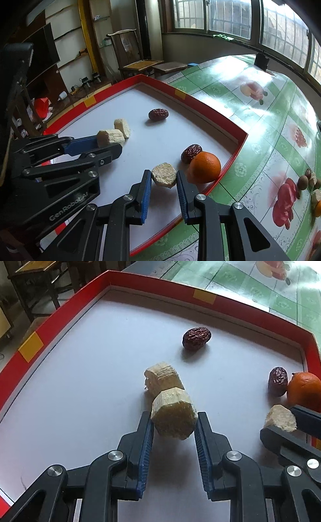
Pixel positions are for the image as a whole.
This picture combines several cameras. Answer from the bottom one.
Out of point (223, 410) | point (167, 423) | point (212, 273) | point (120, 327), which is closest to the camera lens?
point (167, 423)

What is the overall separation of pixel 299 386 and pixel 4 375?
0.25m

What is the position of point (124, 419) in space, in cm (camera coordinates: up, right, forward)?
(-2.1, -2.7, 14.7)

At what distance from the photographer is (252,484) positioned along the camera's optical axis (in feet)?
0.21

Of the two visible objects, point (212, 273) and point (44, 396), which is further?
point (212, 273)

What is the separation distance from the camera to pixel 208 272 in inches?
10.20

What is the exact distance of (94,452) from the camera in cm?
13.3

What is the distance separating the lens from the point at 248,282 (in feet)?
0.86

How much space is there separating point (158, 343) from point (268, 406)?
11.5cm

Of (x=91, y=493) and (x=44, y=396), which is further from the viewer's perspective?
(x=44, y=396)

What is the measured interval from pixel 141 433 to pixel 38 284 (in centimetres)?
173.4

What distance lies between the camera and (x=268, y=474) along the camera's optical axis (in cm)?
7.2

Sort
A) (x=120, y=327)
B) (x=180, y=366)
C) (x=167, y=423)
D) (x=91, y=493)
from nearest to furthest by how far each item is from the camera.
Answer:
(x=91, y=493) < (x=167, y=423) < (x=180, y=366) < (x=120, y=327)

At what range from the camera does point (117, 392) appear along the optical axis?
15.9 centimetres

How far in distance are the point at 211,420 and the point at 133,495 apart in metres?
0.09

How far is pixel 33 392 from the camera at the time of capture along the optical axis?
155mm

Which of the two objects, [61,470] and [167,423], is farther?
[167,423]

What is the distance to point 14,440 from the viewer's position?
13.2 cm

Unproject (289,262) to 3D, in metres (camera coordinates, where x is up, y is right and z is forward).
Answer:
(0.262, 0.265, 0.290)

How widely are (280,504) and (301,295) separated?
0.36 m

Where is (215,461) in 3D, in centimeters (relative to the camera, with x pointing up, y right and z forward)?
(-3.0, 2.3, 7.9)

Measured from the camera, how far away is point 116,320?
201mm

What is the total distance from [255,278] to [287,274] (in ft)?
0.31
